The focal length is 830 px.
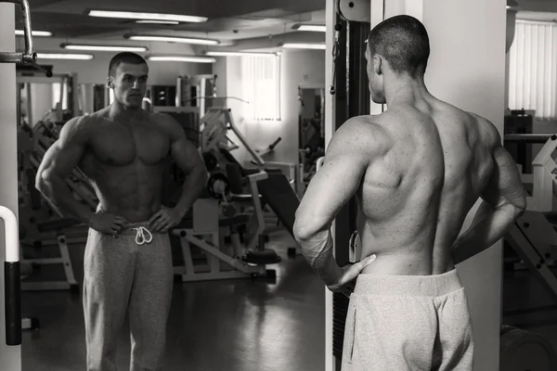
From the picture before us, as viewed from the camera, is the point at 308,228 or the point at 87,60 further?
the point at 87,60

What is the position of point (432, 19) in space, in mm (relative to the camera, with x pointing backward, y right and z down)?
(-2562, 476, -513)

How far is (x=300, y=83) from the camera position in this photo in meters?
13.0

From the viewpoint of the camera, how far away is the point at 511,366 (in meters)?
3.30

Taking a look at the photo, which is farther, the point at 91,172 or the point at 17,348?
the point at 91,172

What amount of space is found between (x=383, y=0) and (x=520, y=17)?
28.6 ft

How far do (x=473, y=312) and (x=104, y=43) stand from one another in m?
11.9

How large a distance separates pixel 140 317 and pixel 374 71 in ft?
5.35

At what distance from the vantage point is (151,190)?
3.31m

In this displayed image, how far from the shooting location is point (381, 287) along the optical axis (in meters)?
1.92

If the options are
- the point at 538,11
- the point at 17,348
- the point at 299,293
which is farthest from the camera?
the point at 538,11

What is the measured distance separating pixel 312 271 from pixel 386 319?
5270 mm

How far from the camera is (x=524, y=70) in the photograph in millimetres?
11039

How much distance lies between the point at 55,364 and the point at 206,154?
3623 mm

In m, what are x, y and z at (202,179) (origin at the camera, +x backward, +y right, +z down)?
(-3.51, -0.32, -0.03)

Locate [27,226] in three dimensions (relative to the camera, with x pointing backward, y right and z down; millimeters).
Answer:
(-8227, -2497, 411)

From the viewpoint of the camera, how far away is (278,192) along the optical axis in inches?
268

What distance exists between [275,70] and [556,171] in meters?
9.65

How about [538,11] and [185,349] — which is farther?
[538,11]

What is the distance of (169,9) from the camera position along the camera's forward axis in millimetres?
9711

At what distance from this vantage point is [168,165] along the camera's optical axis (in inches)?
268

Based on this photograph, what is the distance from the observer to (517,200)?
7.09 ft

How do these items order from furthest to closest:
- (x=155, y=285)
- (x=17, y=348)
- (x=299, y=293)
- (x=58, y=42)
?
1. (x=58, y=42)
2. (x=299, y=293)
3. (x=155, y=285)
4. (x=17, y=348)
